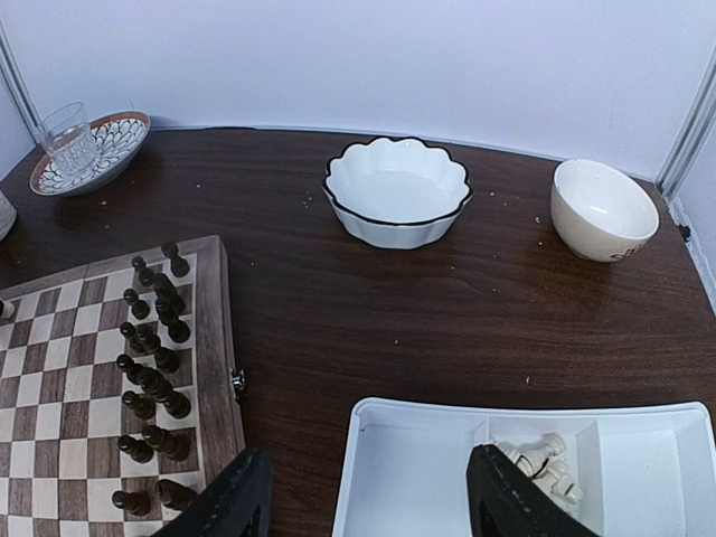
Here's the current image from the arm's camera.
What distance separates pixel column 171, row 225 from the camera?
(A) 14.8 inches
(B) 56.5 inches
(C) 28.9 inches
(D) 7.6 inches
A
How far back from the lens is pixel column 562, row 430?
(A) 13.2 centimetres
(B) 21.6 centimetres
B
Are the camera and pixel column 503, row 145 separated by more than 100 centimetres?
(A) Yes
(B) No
B
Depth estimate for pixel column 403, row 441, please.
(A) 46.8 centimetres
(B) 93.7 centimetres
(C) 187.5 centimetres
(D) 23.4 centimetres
D
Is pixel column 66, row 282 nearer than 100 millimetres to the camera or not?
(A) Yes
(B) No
B
